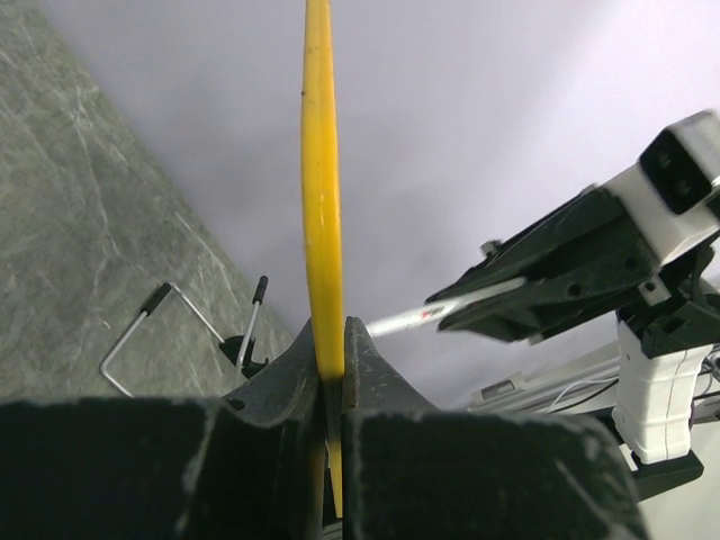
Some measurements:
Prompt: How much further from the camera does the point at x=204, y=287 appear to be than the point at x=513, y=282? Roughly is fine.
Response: 30 cm

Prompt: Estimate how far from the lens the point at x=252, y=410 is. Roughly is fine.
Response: 8 cm

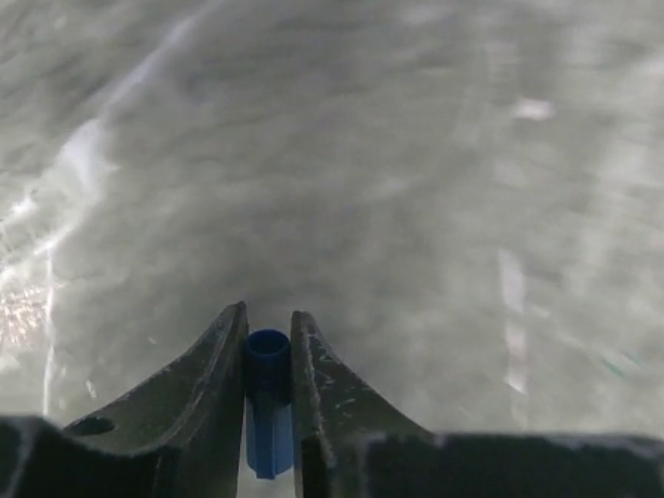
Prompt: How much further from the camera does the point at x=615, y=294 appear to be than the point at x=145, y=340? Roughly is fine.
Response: 5 cm

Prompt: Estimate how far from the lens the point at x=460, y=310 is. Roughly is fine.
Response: 18 cm

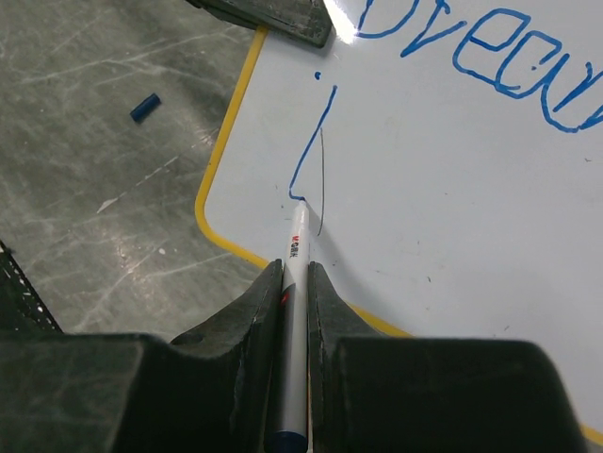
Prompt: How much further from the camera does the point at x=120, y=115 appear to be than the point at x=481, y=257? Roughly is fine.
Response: 28 cm

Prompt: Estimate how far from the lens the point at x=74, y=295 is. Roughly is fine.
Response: 41 cm

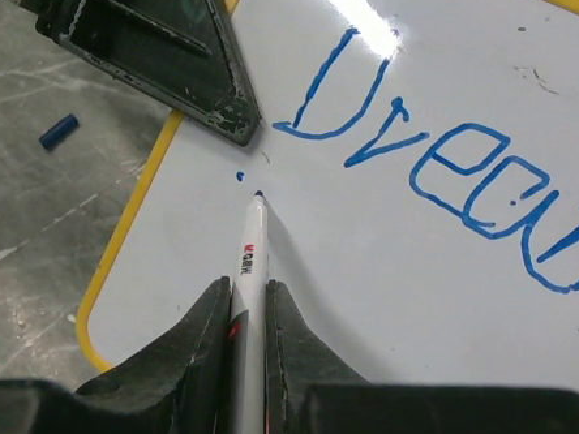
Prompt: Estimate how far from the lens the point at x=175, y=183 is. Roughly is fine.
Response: 21 cm

